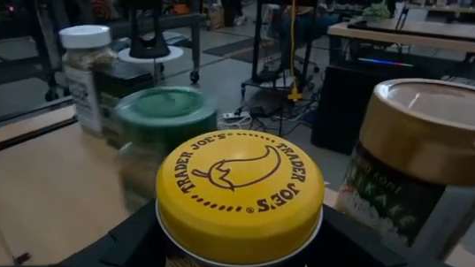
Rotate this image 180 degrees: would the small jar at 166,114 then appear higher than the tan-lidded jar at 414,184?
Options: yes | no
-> no
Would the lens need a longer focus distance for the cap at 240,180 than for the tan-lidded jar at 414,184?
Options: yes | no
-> no
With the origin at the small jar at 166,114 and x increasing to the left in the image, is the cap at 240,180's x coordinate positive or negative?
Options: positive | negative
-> negative
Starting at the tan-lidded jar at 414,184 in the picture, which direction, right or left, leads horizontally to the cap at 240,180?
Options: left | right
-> left
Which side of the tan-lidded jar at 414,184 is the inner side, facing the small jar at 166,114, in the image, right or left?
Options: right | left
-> left
